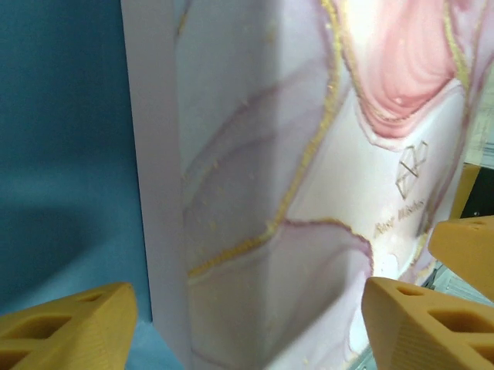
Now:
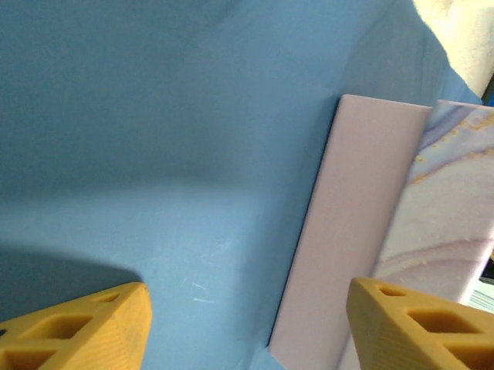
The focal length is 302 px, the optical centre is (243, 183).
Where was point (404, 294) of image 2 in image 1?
on the gripper
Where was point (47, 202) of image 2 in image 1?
out of view
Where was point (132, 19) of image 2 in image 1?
out of view
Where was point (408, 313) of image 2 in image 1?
on the gripper
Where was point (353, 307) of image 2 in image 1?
on the gripper
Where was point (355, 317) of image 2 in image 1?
on the gripper
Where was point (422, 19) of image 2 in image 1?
out of view
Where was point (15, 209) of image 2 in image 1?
out of view
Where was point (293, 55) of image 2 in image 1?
out of view
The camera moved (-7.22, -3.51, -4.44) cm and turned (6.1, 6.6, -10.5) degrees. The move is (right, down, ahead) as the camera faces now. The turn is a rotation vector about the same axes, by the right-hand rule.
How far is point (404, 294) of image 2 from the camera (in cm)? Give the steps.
Match in image 1: it moves with the camera, so can't triangulate
Estimated depth ≈ 7.8 cm
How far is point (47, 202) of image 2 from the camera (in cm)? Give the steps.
Match in image 1: out of view, so can't triangulate
Estimated depth ≈ 6.8 cm
